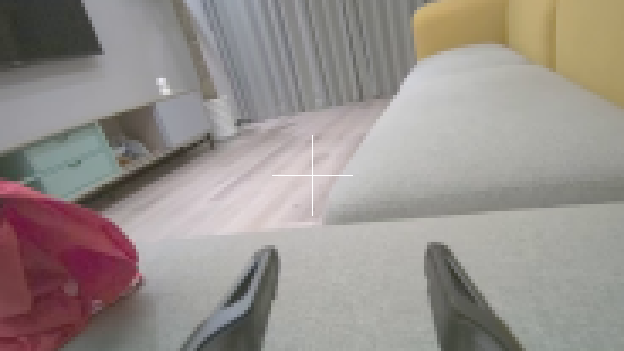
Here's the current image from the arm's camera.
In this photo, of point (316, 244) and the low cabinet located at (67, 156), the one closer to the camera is point (316, 244).
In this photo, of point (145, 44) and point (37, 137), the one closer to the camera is point (37, 137).
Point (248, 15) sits 3.9 m from the camera.
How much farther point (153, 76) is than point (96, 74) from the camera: 0.5 m.
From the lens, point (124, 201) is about 2.4 m away.
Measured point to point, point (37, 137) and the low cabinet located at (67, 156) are 0.2 m apart.
